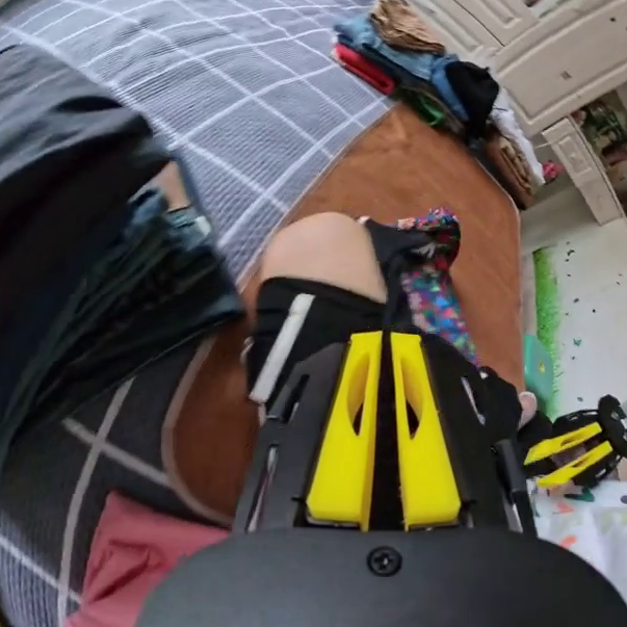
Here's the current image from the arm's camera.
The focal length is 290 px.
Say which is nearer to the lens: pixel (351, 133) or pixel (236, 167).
pixel (236, 167)
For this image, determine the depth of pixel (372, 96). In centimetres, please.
114.2
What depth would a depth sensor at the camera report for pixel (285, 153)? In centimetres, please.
78.0
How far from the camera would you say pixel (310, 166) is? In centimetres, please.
80.3
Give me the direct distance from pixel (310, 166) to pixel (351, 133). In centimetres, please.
31.1
